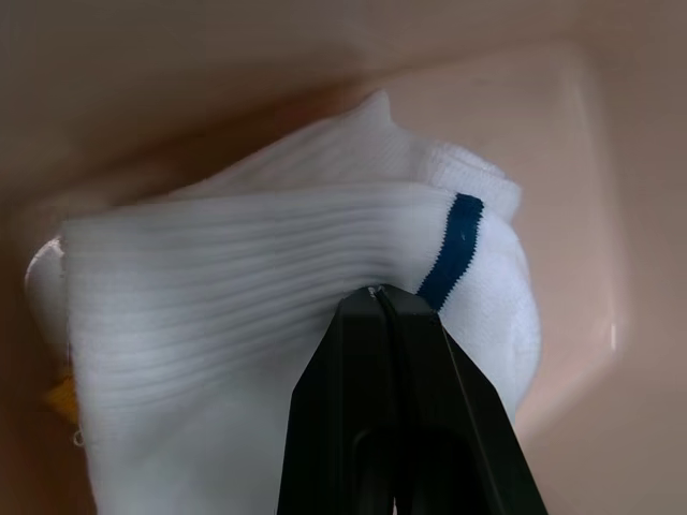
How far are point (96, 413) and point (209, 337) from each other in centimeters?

approx 2.7 cm

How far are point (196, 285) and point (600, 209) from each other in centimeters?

approx 16.9 cm

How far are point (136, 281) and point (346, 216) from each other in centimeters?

approx 4.6 cm

